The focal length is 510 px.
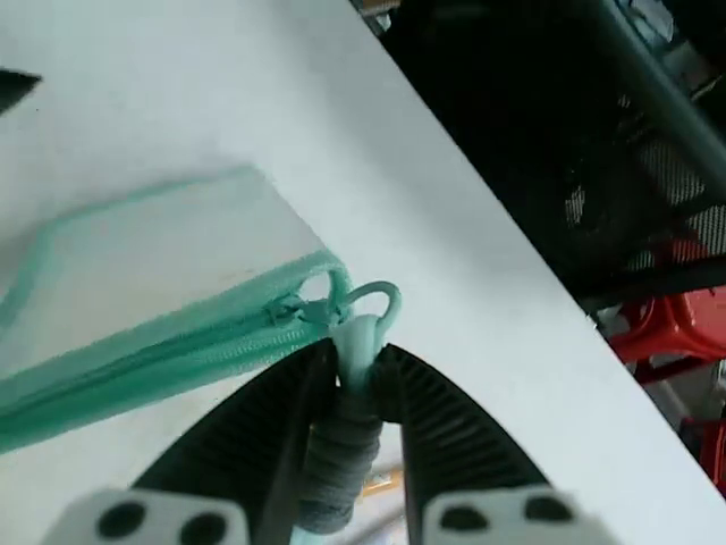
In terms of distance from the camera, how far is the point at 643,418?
0.490 meters

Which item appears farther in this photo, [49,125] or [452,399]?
[49,125]

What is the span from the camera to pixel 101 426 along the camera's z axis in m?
0.280

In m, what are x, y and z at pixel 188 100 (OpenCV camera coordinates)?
(-0.133, -0.123, 0.368)

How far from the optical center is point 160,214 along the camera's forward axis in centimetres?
33.2

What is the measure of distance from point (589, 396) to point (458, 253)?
178mm

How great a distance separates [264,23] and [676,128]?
12.77 inches

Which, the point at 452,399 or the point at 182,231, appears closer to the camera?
the point at 452,399

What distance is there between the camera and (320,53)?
1.436 feet

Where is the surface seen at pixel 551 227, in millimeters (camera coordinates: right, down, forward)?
(210, -54, 608)

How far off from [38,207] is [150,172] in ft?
0.224

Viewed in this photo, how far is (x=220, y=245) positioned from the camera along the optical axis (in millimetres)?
344

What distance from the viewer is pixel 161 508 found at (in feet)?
0.246

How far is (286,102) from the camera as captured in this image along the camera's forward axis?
40.7cm

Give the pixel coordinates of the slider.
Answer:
(297, 309)

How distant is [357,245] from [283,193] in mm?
69

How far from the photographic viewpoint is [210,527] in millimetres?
72

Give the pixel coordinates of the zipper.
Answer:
(148, 358)

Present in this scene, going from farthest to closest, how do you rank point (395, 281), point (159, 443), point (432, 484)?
point (395, 281) > point (159, 443) > point (432, 484)
